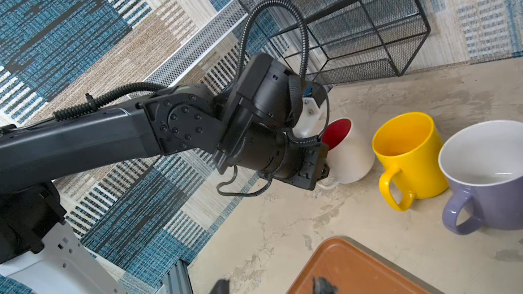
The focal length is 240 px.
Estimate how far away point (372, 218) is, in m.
0.399
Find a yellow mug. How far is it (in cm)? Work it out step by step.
Pixel: (409, 156)
Opposite edges: (402, 114), (416, 199)
Apparent span = sqrt((416 - 402)^2 + (199 - 114)^2) = 86 px
True span: about 11.9 cm
Depth = focal length * true span / apparent span = 240 * 11.9 / 86 = 33.2 cm
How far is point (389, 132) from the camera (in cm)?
37.1
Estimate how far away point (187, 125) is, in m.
0.246
